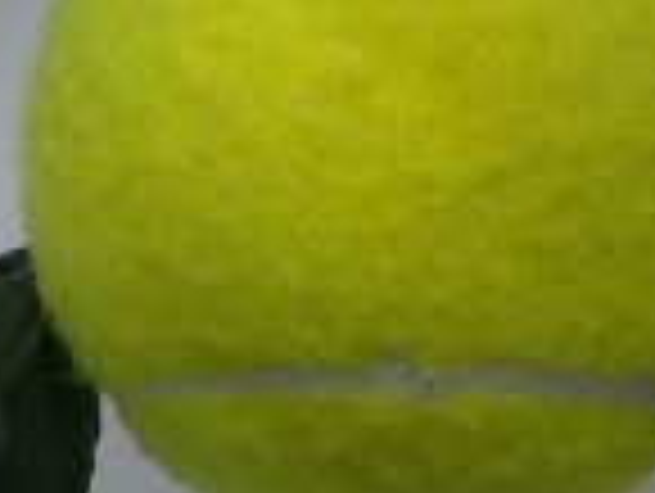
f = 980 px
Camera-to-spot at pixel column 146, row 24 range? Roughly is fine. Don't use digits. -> Sixty-four millimetres
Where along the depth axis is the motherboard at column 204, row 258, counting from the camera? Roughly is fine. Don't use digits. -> Can't see any motherboard
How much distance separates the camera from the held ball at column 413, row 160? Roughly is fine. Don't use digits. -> Sixty millimetres
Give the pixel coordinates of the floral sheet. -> Not in the image
